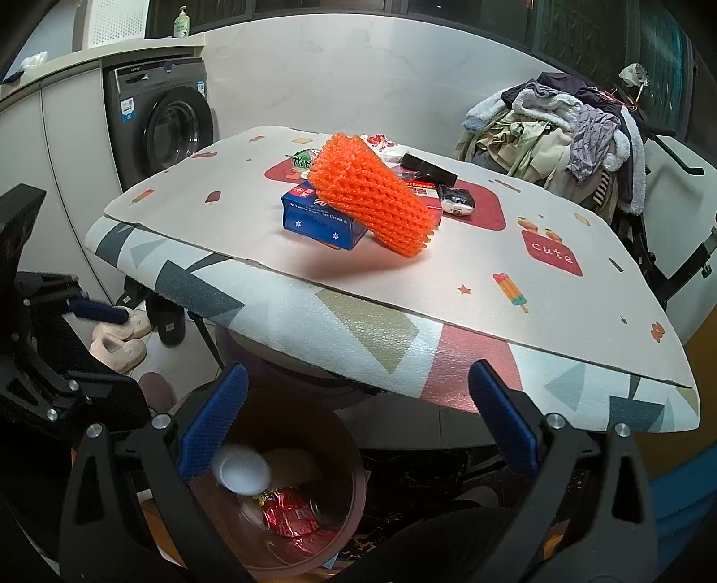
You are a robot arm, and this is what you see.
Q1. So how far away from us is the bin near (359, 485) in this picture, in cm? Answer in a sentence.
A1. Along the camera's viewing axis, the bin near (359, 485) is 24.1 cm out.

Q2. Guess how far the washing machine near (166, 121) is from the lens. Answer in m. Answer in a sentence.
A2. The washing machine near (166, 121) lies at roughly 0.822 m from the camera.

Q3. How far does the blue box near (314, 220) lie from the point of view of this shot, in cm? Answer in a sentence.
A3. Along the camera's viewing axis, the blue box near (314, 220) is 25.8 cm out.

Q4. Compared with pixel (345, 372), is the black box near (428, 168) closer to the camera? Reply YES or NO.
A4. NO

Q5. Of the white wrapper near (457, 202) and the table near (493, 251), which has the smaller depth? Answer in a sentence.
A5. Between the white wrapper near (457, 202) and the table near (493, 251), the one that comes first in depth is the table.

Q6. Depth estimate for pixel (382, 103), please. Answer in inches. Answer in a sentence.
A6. Pixel (382, 103) sits 41.1 in from the camera.

